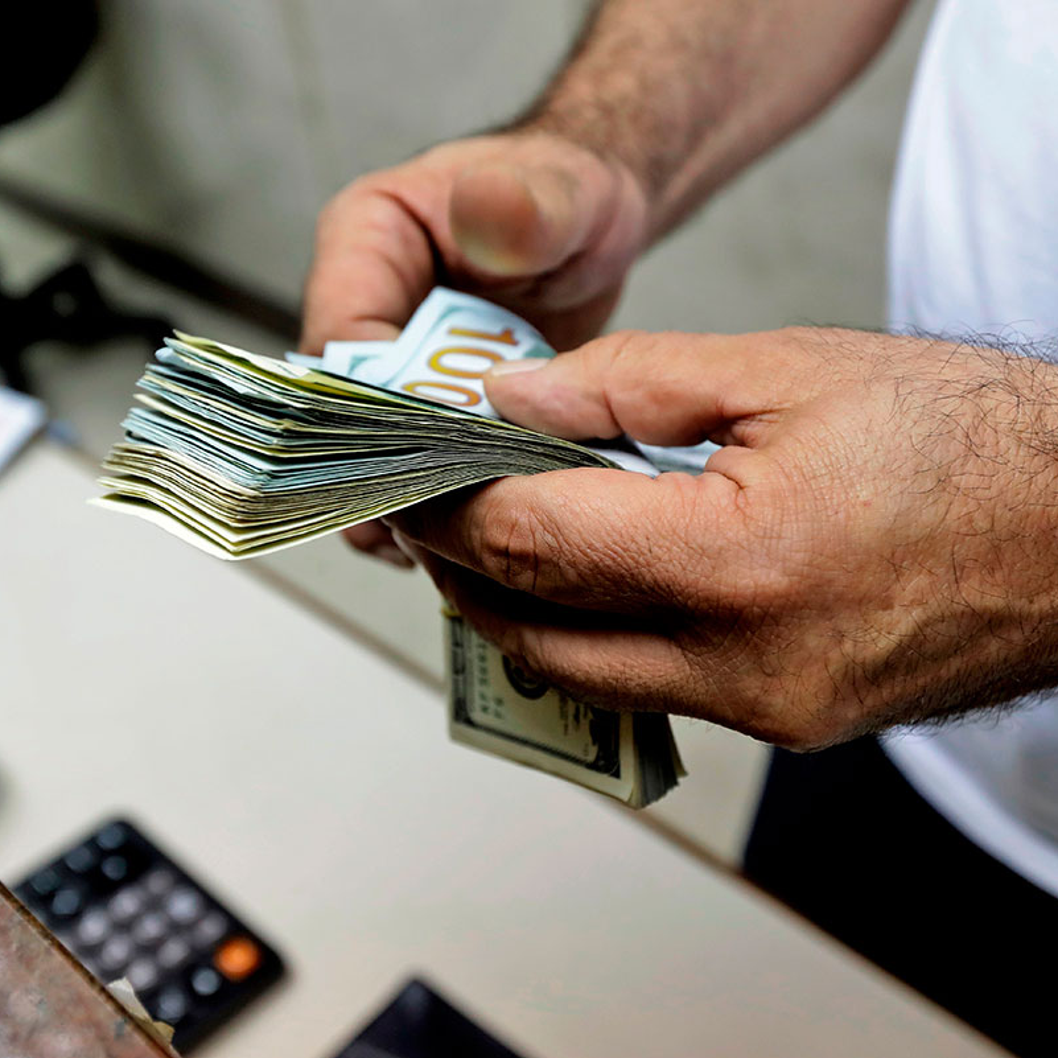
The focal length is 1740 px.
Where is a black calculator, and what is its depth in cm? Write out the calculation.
Location: (149, 931)
Opposite edges: (50, 861), (247, 1000)
Size in pixels = √((247 - 50)² + (1000 - 861)²) = 241 px
Actual size ≈ 8.5 cm
Distance = focal length × actual size / size in pixels = 1740 × 8.5 / 241 = 61.4 cm
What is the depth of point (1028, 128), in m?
0.614
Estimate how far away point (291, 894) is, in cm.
64.0
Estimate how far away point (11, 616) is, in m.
0.789
